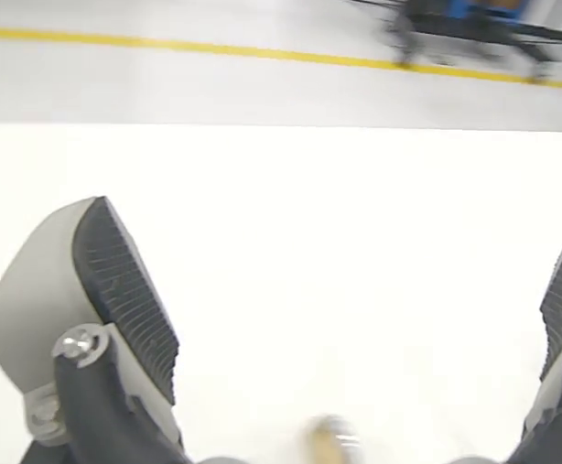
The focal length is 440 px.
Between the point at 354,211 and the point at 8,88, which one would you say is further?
the point at 8,88

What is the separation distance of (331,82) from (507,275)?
6.183ft

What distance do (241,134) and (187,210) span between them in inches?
5.04

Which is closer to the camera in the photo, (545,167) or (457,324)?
(457,324)

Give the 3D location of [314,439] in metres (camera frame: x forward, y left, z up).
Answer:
(0.274, -0.021, -0.129)

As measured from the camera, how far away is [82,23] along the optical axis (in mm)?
2089

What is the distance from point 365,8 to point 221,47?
4.315ft

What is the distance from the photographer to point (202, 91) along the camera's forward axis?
1.90m

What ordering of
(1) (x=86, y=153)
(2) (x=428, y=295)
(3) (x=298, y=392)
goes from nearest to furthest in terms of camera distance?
1. (3) (x=298, y=392)
2. (2) (x=428, y=295)
3. (1) (x=86, y=153)

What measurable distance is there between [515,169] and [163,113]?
1.47m

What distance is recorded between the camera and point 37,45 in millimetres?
1886

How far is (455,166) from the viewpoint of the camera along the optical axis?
0.53 metres

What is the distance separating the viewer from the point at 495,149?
572 mm

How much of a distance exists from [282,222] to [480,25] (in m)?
2.89

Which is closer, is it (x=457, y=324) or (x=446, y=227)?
(x=457, y=324)

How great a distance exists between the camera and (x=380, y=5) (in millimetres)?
2998

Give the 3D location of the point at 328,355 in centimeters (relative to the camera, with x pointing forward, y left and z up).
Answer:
(33.8, -3.6, -9.5)

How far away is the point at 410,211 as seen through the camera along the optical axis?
457 millimetres

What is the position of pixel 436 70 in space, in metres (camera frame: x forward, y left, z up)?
(2.426, -0.900, 0.952)

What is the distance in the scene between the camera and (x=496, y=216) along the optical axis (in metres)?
0.48

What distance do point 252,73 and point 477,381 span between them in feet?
6.38

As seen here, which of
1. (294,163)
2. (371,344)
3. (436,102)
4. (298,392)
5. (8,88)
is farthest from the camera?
(436,102)

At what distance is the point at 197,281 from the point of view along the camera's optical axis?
0.36 meters
